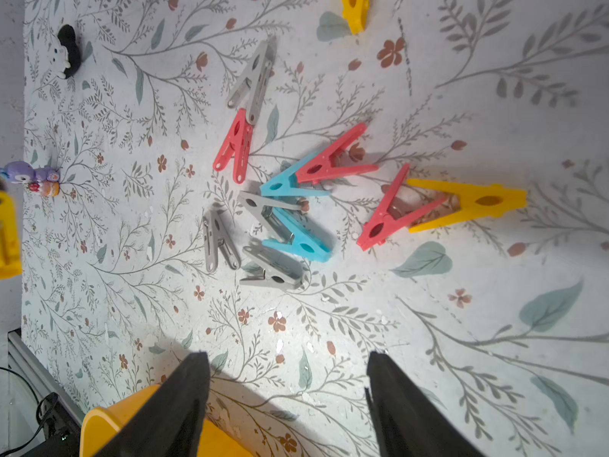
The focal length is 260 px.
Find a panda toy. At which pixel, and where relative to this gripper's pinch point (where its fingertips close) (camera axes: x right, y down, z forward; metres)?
[67, 52], offset (-0.303, -0.263, 0.211)

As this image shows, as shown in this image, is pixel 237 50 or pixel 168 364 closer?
pixel 237 50

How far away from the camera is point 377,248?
0.178 metres

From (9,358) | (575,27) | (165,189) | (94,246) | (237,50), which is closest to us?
(575,27)

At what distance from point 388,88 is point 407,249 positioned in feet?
0.319

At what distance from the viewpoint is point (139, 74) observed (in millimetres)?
274

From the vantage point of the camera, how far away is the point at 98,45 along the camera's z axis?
0.307m

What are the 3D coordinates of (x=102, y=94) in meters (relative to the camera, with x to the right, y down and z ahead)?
(-0.260, -0.161, 0.308)

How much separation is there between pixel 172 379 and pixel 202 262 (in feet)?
0.599

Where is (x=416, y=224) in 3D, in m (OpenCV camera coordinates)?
(0.069, -0.002, 0.164)

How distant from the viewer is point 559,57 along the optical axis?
0.135 meters

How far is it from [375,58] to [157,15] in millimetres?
243

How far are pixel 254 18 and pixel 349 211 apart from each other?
0.556 feet

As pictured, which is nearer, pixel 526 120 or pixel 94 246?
pixel 526 120

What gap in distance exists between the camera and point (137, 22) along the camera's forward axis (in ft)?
0.886

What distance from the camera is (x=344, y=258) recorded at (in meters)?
0.188

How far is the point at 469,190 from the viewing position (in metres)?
0.144

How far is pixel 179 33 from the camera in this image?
24.4 centimetres
